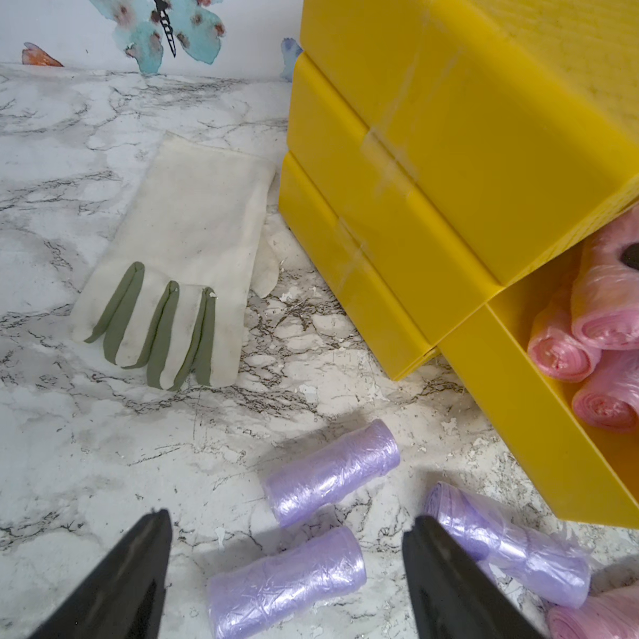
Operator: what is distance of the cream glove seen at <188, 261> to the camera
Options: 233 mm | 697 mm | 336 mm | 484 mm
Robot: 336 mm
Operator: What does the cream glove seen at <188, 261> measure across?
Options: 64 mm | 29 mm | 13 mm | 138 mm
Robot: 138 mm
